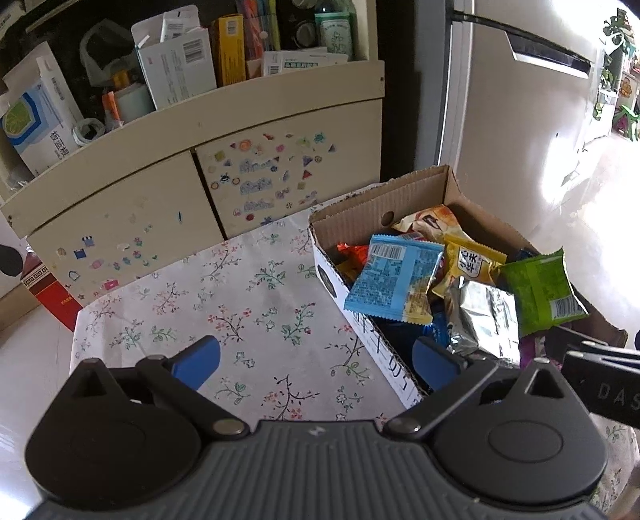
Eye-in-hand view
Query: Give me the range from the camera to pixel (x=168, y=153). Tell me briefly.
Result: About 28.8 centimeters.
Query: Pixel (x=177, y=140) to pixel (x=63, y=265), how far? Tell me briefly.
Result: They're about 23.6 centimeters apart.
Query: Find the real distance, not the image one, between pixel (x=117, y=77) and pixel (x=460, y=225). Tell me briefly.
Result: approx 45.0 centimeters
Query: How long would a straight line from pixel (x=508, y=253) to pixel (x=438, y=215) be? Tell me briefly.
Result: I'd say 9.2 centimeters.
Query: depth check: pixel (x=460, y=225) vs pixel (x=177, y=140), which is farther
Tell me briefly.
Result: My answer is pixel (x=460, y=225).
